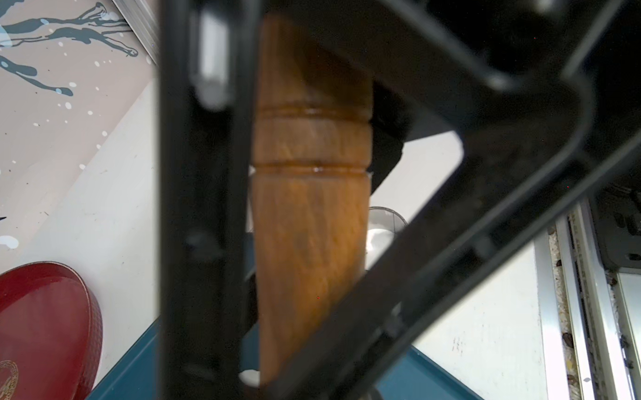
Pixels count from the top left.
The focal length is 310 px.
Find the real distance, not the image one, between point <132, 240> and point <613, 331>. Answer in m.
0.542 m
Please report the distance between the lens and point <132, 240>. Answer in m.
0.442 m
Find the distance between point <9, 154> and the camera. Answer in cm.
50.2 cm
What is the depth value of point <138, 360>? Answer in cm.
32.8 cm
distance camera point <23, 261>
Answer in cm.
47.9 cm
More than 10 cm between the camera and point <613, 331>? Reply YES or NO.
YES
